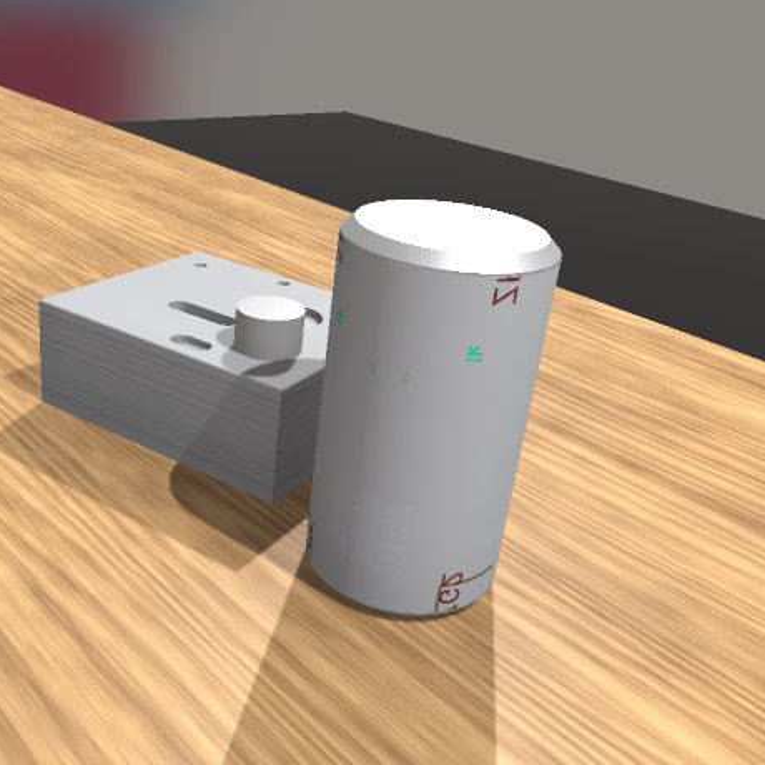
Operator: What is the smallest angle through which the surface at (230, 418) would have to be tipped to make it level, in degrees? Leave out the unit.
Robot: 90
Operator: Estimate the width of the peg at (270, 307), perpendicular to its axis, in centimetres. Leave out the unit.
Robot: 2.7
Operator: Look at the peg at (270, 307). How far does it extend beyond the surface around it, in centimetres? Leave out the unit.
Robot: 1.7
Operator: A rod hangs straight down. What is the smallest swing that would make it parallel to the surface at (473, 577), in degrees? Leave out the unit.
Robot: 0
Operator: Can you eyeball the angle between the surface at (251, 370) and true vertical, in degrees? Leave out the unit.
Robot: 88
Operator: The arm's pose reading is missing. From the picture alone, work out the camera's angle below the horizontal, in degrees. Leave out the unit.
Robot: 24
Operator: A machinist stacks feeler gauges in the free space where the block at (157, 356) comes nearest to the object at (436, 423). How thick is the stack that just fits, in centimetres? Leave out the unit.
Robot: 2.2
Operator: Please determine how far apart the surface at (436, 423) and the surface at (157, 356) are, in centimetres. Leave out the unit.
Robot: 13.8
